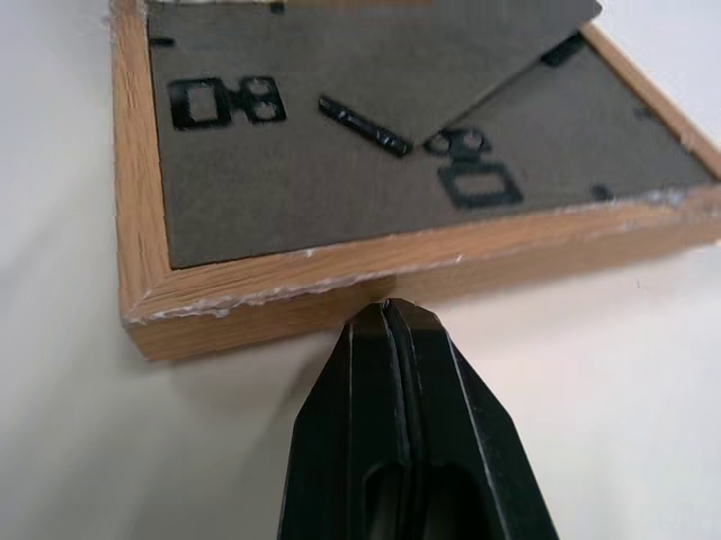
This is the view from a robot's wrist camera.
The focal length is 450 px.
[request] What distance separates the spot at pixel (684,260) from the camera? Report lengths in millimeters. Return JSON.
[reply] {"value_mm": 144}
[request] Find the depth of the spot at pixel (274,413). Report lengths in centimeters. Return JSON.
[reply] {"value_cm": 10.0}
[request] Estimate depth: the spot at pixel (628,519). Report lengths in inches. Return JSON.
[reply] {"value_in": 3.9}
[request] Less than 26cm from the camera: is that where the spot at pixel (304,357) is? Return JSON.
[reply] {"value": true}
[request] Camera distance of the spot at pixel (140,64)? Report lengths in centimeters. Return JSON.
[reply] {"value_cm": 11.4}
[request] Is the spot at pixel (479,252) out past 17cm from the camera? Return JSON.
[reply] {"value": false}
